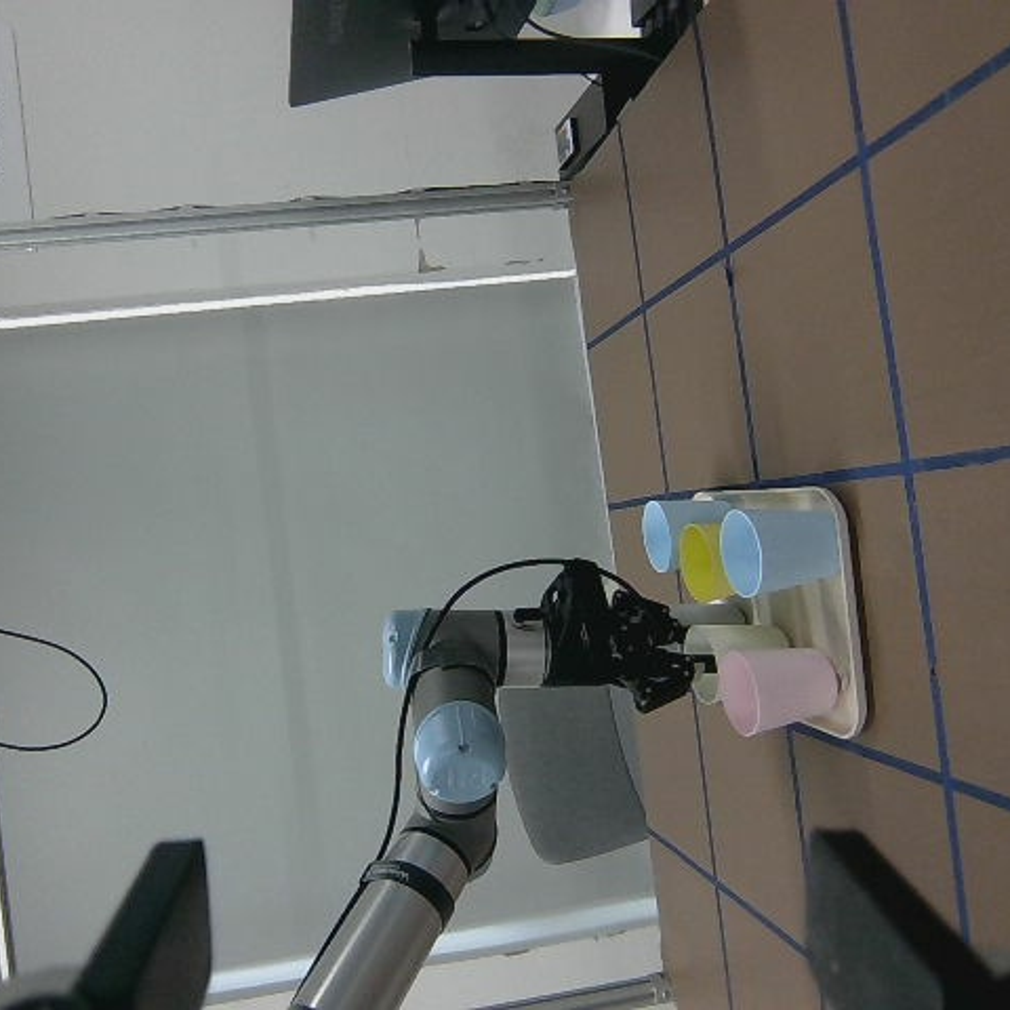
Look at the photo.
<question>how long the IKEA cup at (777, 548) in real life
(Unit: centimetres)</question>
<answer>9</answer>
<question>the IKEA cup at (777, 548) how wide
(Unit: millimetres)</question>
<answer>66</answer>
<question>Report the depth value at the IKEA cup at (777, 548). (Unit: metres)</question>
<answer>0.81</answer>
